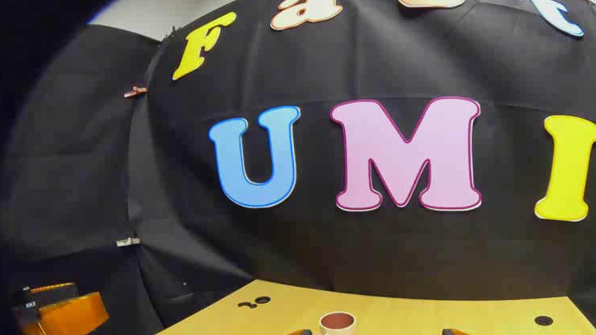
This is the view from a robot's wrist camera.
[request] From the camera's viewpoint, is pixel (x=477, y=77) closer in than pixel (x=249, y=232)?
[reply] Yes
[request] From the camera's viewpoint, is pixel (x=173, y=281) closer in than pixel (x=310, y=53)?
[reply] No
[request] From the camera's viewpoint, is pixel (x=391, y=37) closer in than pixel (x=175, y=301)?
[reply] Yes
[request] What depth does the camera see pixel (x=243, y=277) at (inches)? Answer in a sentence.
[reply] Along the camera's viewing axis, pixel (x=243, y=277) is 35.6 in out.
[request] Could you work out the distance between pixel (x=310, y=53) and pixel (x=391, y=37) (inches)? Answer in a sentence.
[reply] The Euclidean distance from pixel (x=310, y=53) to pixel (x=391, y=37) measures 9.1 in.
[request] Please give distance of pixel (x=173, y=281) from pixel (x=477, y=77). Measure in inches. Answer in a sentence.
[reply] The real-world distance between pixel (x=173, y=281) and pixel (x=477, y=77) is approximately 49.3 in.
